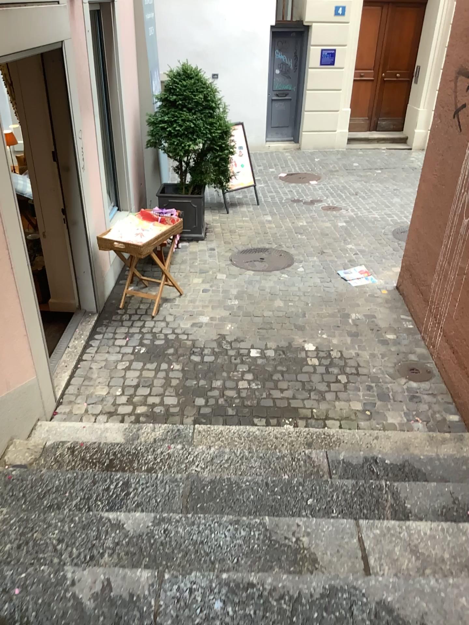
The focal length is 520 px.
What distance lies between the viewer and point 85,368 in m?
3.92

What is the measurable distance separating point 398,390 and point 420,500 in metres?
1.49

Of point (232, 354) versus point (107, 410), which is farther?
point (232, 354)

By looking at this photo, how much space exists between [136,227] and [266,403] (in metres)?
1.94

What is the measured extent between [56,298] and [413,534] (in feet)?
11.7

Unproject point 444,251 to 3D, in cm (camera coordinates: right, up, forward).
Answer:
(154, 39, 379)

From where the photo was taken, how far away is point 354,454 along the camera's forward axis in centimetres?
293

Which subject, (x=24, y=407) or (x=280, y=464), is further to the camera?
(x=24, y=407)

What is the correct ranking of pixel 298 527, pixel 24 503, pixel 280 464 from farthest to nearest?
pixel 280 464
pixel 24 503
pixel 298 527

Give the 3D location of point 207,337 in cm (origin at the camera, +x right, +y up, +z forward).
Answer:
(-22, -26, 438)

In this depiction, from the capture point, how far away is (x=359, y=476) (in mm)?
2613

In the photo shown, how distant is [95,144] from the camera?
4.33 m

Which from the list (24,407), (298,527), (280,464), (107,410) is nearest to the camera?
(298,527)

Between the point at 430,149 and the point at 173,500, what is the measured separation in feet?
11.2

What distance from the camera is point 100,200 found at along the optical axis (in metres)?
4.50

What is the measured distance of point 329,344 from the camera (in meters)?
4.29

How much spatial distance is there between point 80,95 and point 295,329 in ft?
8.31

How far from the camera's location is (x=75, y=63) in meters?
3.78

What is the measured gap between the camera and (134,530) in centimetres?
203

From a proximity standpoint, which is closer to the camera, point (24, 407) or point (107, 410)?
point (24, 407)

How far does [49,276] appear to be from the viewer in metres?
4.57

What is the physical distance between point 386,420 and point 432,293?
1.30 metres

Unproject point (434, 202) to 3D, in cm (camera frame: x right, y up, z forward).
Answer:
(162, 83, 420)
